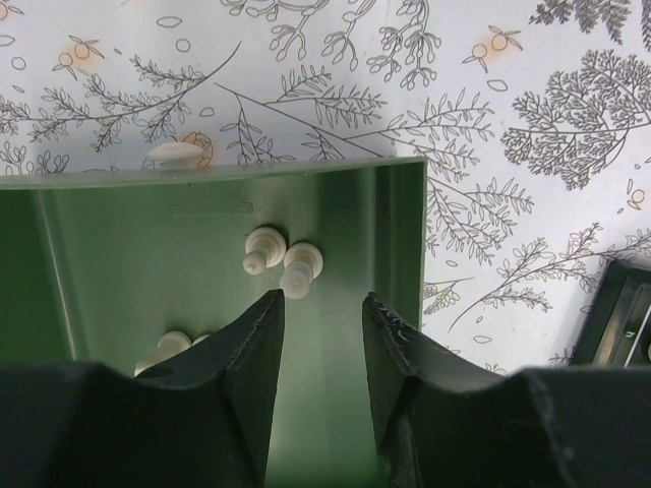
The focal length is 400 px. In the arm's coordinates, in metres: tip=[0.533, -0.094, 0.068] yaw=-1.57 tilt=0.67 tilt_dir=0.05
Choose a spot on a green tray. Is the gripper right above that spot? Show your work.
Green tray: at (336, 235)
Going straight down, the gripper lands at: (326, 266)
Error right in the image ≈ 0.004 m
Error up in the image ≈ 0.016 m
Image right, in the arm's axes = (cos(yaw), sin(yaw)) = (cos(-1.57), sin(-1.57)) = (0.001, -1.000)
Image up, in the arm's axes = (-sin(yaw), cos(yaw)) = (1.000, 0.001)
Move = error right × image right + error up × image up = 0.004 × (0.001, -1.000) + 0.016 × (1.000, 0.001) = (0.016, -0.004) m
Target = tip + move = (0.533, -0.094) + (0.016, -0.004) = (0.549, -0.098) m
Length of the move = √(0.016² + (-0.004)²) = 0.016 m
Lined up (within 0.02 m)? 0.016 < 0.02, so yes
